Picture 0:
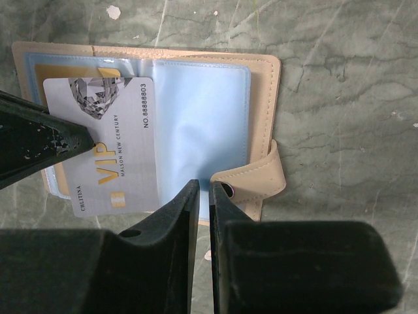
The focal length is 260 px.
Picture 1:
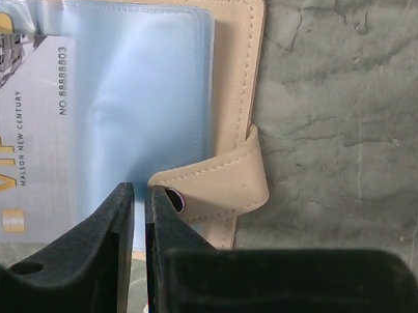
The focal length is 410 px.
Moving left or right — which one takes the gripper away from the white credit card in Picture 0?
right

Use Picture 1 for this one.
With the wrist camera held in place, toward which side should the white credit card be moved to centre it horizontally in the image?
right

